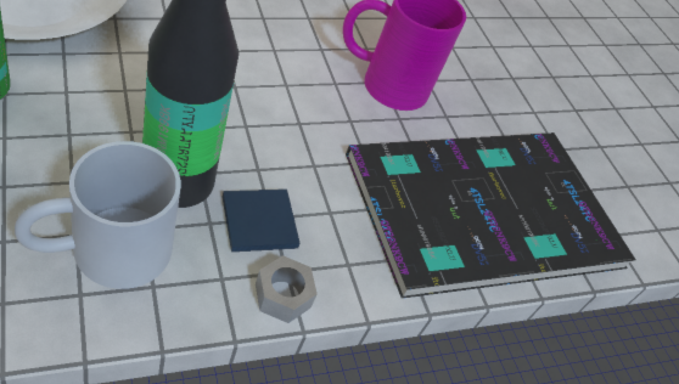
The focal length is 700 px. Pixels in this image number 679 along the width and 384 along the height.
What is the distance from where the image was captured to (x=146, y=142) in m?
0.501

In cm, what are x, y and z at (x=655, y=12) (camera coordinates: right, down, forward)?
(39.5, -22.6, 90.9)

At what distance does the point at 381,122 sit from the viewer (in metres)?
0.659

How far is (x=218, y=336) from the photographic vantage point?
0.483 meters

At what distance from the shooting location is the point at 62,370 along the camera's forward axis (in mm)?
441

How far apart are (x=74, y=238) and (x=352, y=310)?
206 millimetres

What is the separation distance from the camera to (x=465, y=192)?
1.999 ft

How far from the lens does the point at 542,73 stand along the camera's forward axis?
769mm

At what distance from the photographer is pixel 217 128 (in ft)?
1.598

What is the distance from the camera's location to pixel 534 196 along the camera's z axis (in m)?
0.627

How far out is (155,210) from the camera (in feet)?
1.699

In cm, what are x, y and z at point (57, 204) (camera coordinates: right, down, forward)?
(-18.0, 0.9, 43.5)

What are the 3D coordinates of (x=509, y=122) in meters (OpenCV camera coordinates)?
(0.166, -0.069, 0.704)
